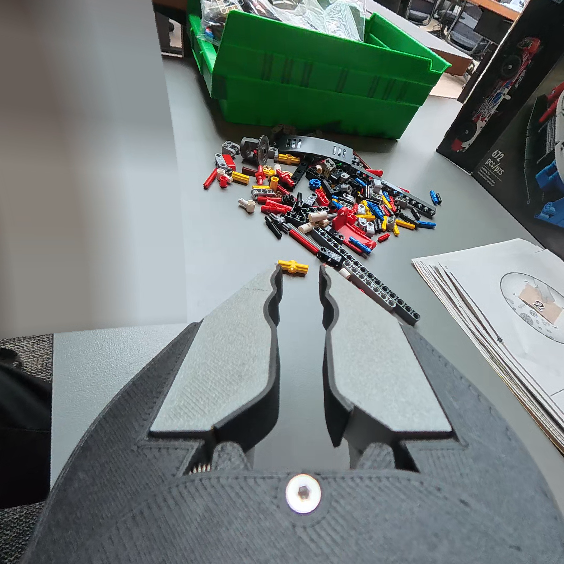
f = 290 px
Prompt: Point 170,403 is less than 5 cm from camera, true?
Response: no

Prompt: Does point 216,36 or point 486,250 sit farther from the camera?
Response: Of the two, point 216,36 and point 486,250, the farther is point 216,36.

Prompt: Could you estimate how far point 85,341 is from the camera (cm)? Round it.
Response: Point 85,341 is at a depth of 17 cm.

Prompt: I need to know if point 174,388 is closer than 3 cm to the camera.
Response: no

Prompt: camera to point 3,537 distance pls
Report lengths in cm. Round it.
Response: Looking through the camera, point 3,537 is about 59 cm away.

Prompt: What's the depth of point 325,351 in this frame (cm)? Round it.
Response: The depth of point 325,351 is 9 cm.

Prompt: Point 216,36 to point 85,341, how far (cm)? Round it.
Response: distance from point 216,36 to point 85,341 is roughly 38 cm

